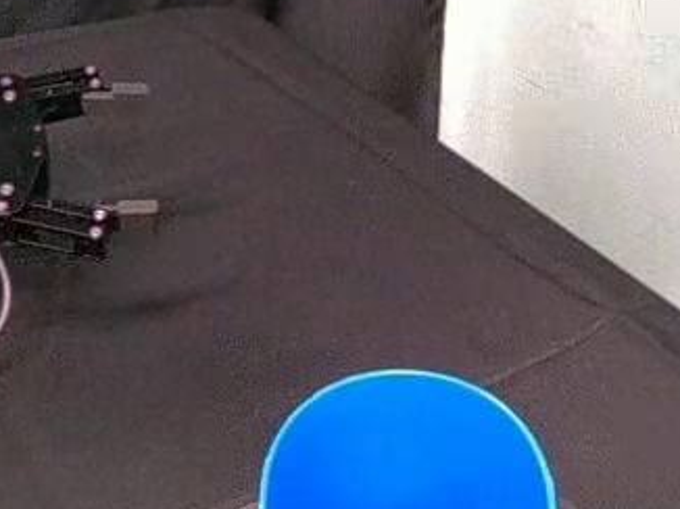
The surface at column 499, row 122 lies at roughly 100.8 cm from the camera.
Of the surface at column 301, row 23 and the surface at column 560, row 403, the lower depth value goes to the surface at column 560, row 403.
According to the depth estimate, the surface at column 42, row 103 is 41.5 cm from the camera.
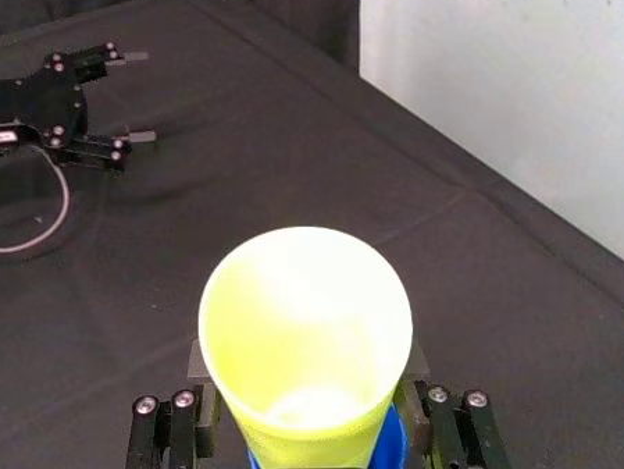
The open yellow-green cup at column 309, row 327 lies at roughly 18.7 cm from the camera.
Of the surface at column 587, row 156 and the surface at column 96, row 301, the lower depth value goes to the surface at column 96, row 301.
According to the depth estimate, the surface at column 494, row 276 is 40.3 cm from the camera.
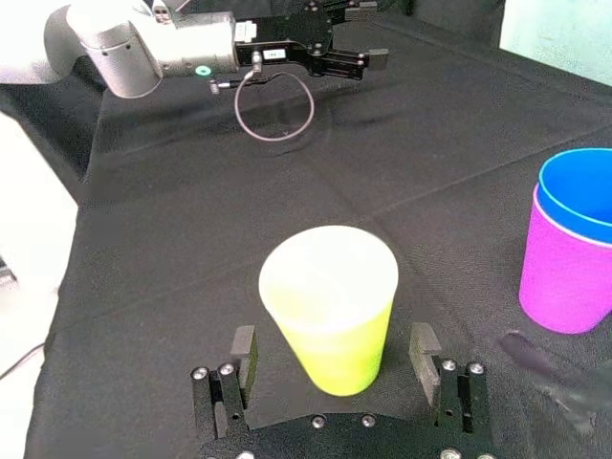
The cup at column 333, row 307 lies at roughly 20.3 cm from the camera.
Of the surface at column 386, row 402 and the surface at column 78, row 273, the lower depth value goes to the surface at column 386, row 402.
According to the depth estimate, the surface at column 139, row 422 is 21.9 cm from the camera.
